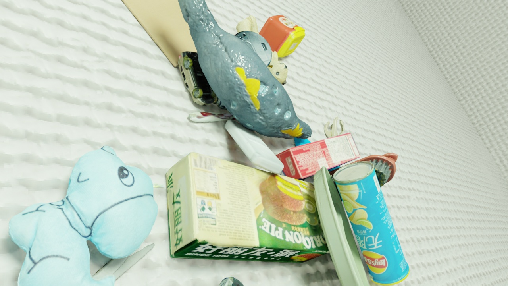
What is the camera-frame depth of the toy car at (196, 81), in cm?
58.3
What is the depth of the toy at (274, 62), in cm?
74.9
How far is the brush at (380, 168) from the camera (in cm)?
68.6
